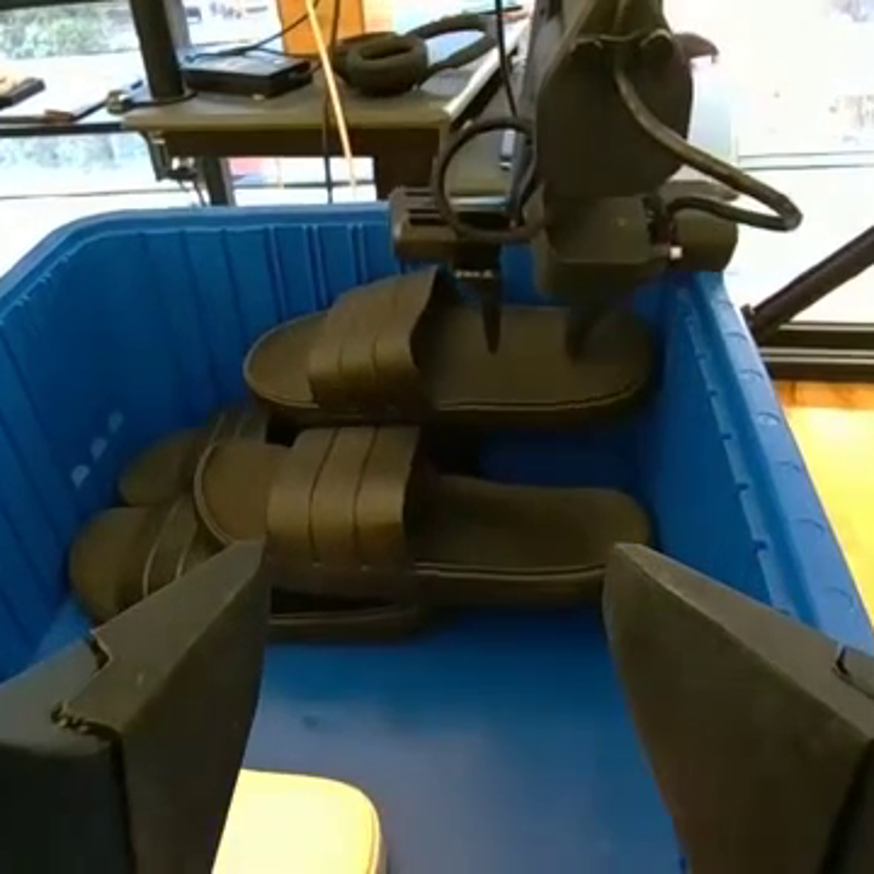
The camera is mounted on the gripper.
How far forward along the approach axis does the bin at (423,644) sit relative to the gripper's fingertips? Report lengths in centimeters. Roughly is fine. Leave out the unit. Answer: 31
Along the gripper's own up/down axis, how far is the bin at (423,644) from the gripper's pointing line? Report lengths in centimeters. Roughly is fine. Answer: down: 22
